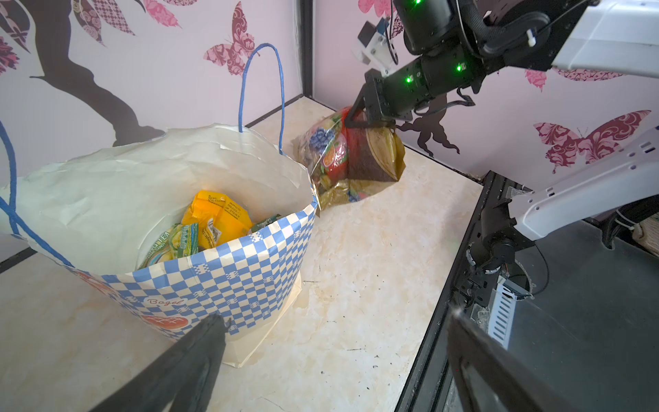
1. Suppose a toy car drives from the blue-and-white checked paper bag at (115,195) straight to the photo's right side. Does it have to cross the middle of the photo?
yes
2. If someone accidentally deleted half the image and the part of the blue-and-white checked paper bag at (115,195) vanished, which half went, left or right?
left
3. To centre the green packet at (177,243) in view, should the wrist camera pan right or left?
left
